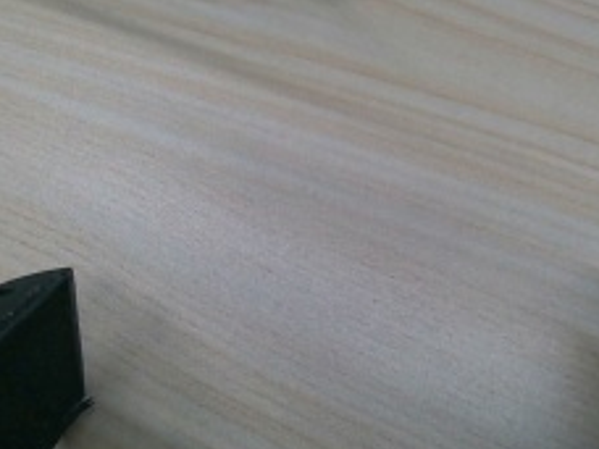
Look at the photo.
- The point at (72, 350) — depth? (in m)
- About 0.095 m.
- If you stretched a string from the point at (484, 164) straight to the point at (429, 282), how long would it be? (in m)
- They're about 0.041 m apart.
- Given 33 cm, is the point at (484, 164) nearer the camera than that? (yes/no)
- Yes
